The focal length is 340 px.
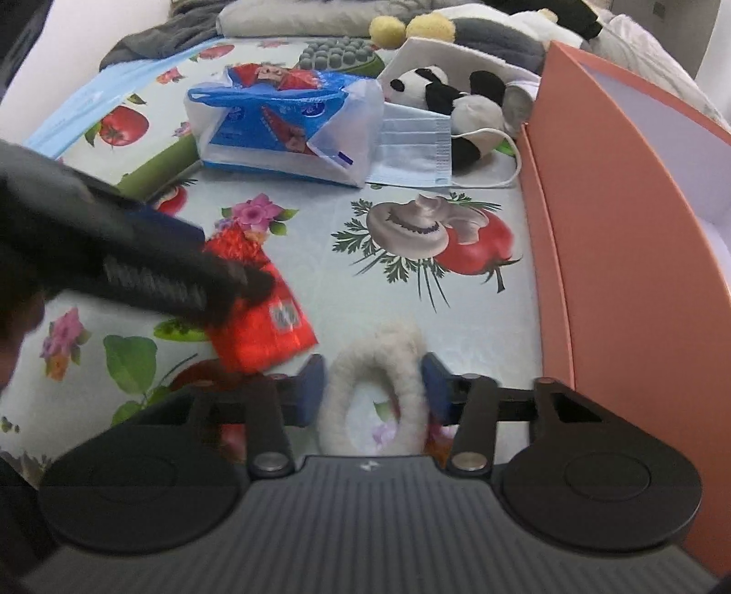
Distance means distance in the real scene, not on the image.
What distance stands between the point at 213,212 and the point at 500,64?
0.286m

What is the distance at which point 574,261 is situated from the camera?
0.503 feet

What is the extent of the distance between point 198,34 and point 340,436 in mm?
776

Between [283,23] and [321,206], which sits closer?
[321,206]

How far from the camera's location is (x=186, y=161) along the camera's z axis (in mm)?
248

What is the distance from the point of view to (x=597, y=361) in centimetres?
11.6

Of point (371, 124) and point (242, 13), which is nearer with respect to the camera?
point (371, 124)

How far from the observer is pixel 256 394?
0.275 ft

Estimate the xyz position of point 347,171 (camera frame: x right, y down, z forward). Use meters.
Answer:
(-0.017, -0.081, 0.236)

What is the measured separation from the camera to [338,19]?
0.451 meters

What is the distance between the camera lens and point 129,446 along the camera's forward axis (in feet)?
0.165

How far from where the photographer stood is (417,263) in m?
0.210

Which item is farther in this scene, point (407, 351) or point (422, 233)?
point (422, 233)

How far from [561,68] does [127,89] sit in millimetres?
626

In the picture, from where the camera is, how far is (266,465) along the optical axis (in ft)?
0.179

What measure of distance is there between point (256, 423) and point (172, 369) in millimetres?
127

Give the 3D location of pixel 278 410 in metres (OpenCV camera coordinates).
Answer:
(-0.023, 0.031, 0.077)
